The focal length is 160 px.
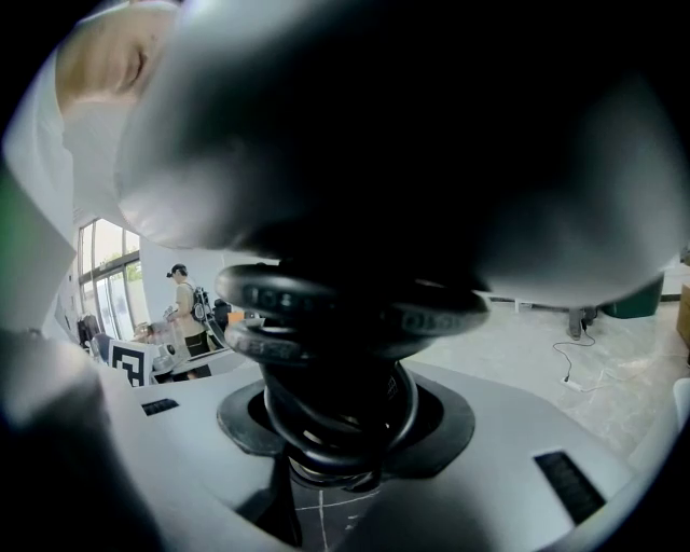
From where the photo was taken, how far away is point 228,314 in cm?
298.5

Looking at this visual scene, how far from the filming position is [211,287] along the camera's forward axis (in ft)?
11.19
